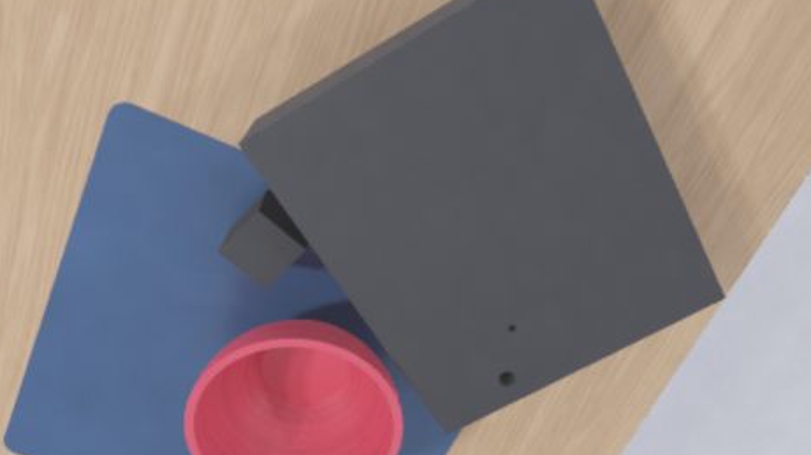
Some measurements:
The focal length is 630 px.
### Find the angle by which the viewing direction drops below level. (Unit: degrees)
66°

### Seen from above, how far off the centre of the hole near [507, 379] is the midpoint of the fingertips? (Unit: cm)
14.6cm

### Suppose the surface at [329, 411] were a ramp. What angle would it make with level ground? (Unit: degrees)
47°

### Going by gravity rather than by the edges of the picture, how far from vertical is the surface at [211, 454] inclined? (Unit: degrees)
9°

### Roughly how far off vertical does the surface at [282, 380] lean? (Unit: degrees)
90°

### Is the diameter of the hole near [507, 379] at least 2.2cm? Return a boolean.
False

